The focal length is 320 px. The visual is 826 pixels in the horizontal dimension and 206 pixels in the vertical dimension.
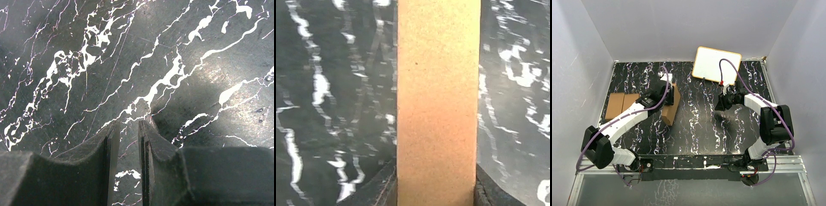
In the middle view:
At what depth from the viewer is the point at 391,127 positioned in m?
0.299

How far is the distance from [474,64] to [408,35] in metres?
0.023

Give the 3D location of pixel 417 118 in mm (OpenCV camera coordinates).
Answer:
(2, 5, 111)

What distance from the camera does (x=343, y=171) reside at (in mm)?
295

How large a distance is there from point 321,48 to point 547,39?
0.214 meters

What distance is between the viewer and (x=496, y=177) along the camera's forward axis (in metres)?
0.295

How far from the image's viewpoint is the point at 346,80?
0.994 ft

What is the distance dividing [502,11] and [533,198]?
18.0 cm

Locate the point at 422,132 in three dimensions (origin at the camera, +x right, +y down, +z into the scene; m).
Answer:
(0.003, 0.010, 0.112)

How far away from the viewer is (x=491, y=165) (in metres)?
0.296

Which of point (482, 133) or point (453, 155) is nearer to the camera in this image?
point (453, 155)

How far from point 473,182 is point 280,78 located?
0.241 meters

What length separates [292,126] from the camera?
11.76 inches

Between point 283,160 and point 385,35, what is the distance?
146 millimetres

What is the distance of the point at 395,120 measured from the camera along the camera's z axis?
0.984ft

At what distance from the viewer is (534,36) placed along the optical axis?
1.011 ft

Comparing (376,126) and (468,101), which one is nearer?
(468,101)

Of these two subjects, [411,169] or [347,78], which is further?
[347,78]

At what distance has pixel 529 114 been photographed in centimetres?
30.1

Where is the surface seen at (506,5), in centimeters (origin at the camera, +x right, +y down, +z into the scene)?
(9.0, -9.3, 31.1)

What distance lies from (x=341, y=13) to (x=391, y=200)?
0.780 feet
